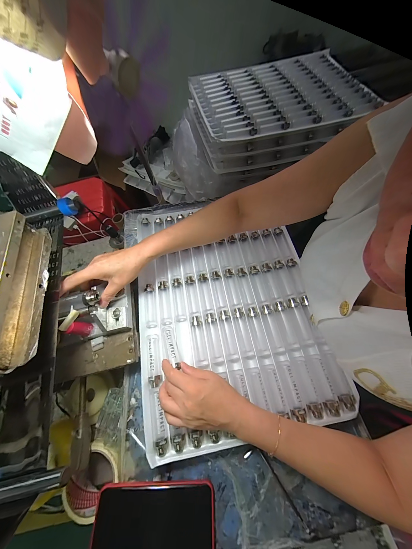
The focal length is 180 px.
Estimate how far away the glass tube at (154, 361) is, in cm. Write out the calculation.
Endpoints: (154, 334), (155, 388)
Physical span ≈ 9.3 cm
Span in the image = sqrt((155 - 154)^2 + (388 - 334)^2) = 54 px
Depth = focal length * physical span / span in the image = 180 * 9.3 / 54 = 31.0 cm
